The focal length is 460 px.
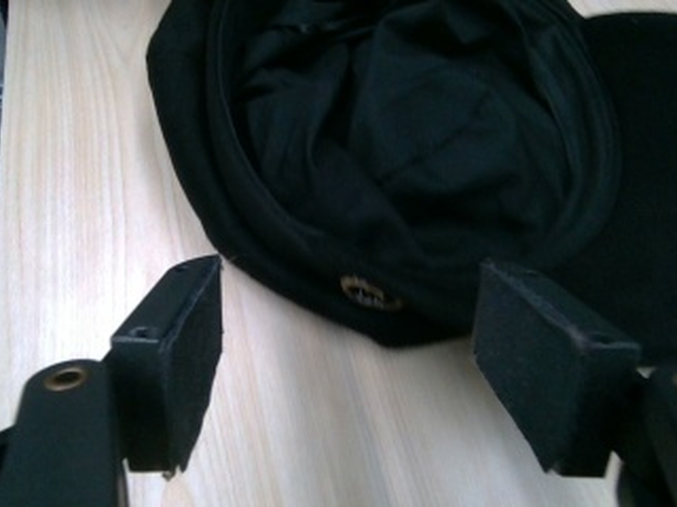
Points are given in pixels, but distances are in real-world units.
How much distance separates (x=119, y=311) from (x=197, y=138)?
0.263ft

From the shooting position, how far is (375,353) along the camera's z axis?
0.628 ft

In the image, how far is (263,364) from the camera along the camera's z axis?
184 mm

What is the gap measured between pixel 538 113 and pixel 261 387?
0.566 feet

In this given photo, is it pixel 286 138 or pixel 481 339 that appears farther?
pixel 286 138

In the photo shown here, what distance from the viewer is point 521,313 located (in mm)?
85

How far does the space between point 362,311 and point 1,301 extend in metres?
0.154

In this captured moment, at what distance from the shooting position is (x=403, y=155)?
0.191 meters

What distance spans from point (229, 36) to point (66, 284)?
13.3cm

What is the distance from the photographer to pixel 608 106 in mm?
234

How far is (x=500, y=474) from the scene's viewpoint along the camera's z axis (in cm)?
17.5

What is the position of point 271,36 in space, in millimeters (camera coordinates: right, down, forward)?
(-33, -107, 223)

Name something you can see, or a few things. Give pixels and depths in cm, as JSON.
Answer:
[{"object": "small brass eyelet", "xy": [369, 292], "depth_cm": 17.5}]

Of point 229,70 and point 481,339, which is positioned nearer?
point 481,339

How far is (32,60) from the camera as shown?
25.0 cm

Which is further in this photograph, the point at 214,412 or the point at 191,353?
the point at 214,412

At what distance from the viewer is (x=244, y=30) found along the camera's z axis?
219mm

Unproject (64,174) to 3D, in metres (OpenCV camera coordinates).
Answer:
(-0.136, -0.039, 0.217)
